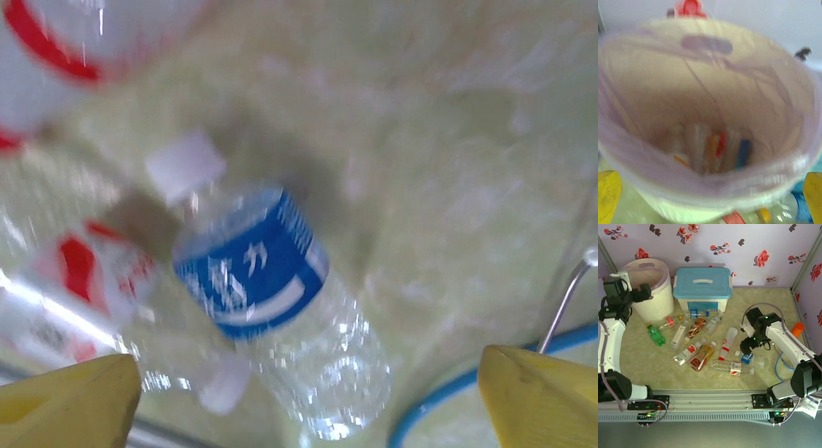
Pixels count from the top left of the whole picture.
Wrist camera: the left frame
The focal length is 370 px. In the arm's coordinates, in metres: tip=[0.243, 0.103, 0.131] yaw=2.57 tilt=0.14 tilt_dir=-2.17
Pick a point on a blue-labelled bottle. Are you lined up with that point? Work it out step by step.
Blue-labelled bottle: pixel (252, 275)
Going straight down, the gripper lands at: (305, 263)
Gap right in the picture ≈ -0.022 m
Gap up in the picture ≈ 0.000 m
Picture right, in the arm's axes = (cos(yaw), sin(yaw)) = (cos(2.57), sin(2.57)) = (-0.841, 0.541)
Picture up, in the arm's axes = (-sin(yaw), cos(yaw)) = (-0.541, -0.841)
Move = gap right · picture right + gap up · picture up = -0.022 · (-0.841, 0.541) + 0.000 · (-0.541, -0.841) = (0.019, -0.012) m
Target = tip + move = (0.243, 0.103) + (0.019, -0.012) = (0.262, 0.091) m
Length of the move = √(0.019² + (-0.012)²) = 0.022 m
Lined up (within 0.02 m)? 0.022 ≥ 0.02, so no
